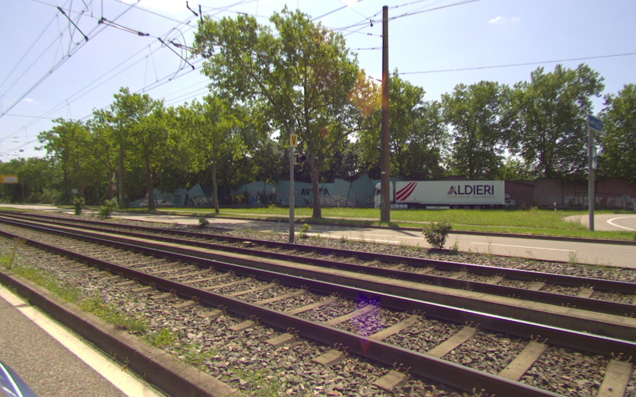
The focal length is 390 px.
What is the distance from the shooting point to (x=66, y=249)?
38.8 ft

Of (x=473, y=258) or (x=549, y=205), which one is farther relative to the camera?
(x=549, y=205)

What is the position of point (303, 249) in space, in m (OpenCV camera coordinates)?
(-0.38, 1.35, 10.57)

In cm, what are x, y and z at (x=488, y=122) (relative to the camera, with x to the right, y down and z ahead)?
(2234, -968, 5090)

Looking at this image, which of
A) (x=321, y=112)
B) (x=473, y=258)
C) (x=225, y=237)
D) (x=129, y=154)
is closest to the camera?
(x=473, y=258)

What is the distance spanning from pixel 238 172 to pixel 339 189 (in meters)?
18.1

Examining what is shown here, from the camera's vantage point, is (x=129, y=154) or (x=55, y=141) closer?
(x=129, y=154)

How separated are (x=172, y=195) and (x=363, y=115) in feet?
187

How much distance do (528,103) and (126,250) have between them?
50741 millimetres

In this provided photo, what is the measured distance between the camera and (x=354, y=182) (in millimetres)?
62863

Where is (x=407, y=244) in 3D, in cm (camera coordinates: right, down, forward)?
(284, 140, 1236)

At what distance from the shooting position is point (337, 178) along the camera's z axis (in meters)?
61.9

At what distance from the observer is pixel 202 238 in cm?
1399

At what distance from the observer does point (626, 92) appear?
46989 mm

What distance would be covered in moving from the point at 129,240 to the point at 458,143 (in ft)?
162

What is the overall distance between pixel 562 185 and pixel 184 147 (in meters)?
48.0

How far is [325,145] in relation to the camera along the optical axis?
25.2 m

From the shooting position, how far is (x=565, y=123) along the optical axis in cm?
4907

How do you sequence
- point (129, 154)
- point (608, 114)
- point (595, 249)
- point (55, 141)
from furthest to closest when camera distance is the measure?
1. point (55, 141)
2. point (608, 114)
3. point (129, 154)
4. point (595, 249)

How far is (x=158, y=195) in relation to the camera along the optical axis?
232 feet

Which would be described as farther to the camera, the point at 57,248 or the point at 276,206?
the point at 276,206

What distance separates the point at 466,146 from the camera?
53957mm

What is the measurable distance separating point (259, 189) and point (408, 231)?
48.1 meters
